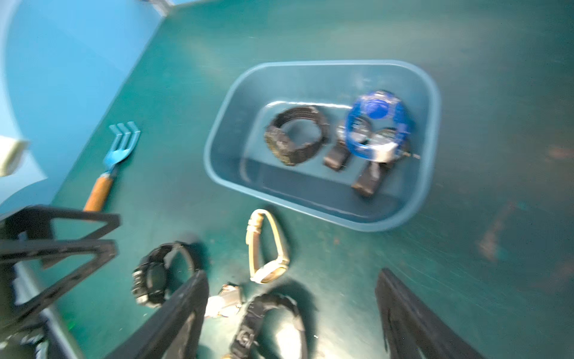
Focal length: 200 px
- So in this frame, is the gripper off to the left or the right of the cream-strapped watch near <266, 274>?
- Right
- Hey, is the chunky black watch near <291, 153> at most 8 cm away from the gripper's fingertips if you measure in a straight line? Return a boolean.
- False
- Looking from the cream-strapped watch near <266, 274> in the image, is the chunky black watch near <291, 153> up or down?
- Up
